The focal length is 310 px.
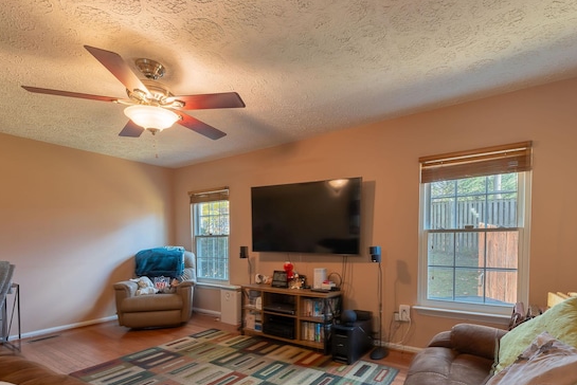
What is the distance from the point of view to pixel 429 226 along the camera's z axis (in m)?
3.14

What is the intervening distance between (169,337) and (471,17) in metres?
4.05

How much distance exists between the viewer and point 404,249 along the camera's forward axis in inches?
125

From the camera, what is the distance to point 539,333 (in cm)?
144

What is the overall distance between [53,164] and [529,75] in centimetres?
517

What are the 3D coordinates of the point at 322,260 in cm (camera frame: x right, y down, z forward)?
(40, 81, 370)

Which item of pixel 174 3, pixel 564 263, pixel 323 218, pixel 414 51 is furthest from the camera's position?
pixel 323 218

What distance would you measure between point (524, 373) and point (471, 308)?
6.12 ft

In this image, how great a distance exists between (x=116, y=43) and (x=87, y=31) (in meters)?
0.17

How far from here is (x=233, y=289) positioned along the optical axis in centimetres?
422

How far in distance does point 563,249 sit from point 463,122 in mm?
1294

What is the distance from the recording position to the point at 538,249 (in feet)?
8.39

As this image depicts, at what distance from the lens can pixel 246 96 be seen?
270 cm

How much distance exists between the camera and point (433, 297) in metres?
3.06

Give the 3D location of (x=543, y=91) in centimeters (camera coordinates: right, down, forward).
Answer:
(206, -81, 260)

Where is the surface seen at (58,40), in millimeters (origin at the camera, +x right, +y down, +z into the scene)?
(-1389, -916, 1878)

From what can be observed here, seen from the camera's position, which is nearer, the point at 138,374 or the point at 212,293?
the point at 138,374

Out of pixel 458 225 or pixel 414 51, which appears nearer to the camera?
pixel 414 51

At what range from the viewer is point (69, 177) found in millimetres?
4163

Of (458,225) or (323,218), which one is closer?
(458,225)

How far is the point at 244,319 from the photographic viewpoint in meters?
3.84

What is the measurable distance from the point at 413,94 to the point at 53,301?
15.7 feet

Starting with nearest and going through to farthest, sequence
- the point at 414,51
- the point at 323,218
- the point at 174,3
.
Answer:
the point at 174,3, the point at 414,51, the point at 323,218
